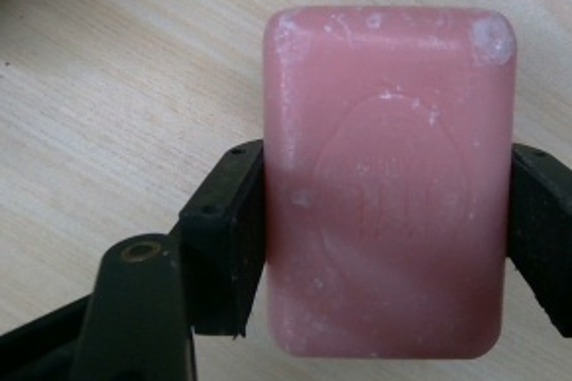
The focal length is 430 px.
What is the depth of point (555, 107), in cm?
13.8
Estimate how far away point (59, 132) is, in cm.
14.7
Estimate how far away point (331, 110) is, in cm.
8.2
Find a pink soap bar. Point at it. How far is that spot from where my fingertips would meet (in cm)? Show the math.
Where the fingertips would meet: at (381, 170), depth ≈ 11.2 cm
Pink soap bar: at (390, 79), depth ≈ 8.1 cm
Forward = object depth - fingertip depth = 8.1 - 11.2 = -3.1 cm
Right of the fingertips ≈ -0.1 cm
Down from the fingertips ≈ -1.9 cm
Distance = √(forward² + right² + down²) = √((-3.1)² + (-0.1)² + (-1.9)²) = 3.6 cm
